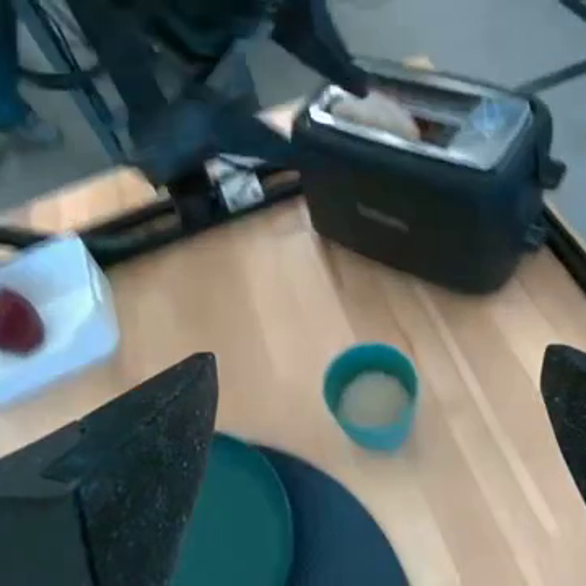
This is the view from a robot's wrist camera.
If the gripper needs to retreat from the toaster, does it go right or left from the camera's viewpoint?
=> Left
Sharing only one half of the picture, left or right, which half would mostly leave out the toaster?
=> Left
